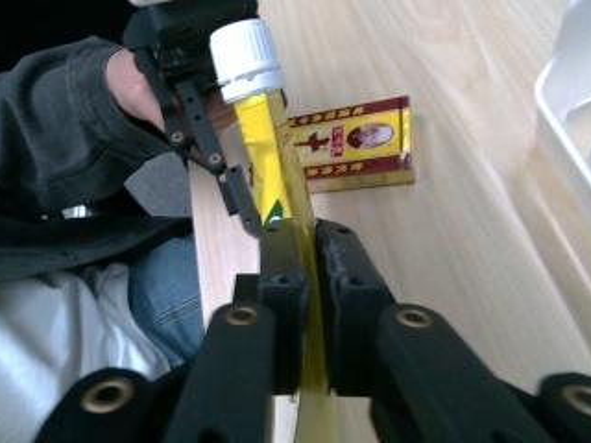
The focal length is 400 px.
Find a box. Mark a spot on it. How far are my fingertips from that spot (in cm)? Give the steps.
Where the fingertips would meet: pixel (295, 245), depth ≈ 11.2 cm
Box: pixel (351, 141), depth ≈ 28.9 cm
Ahead = object depth − fingertip depth = 28.9 − 11.2 = 17.7 cm
Right of the fingertips ≈ 5.4 cm
Down from the fingertips ≈ -6.4 cm
Straight-line distance = √(ahead² + right² + down²) = √(17.7² + 5.4² + (-6.4)²) = 19.6 cm
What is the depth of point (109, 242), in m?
0.462
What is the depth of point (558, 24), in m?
0.280
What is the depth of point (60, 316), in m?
0.371
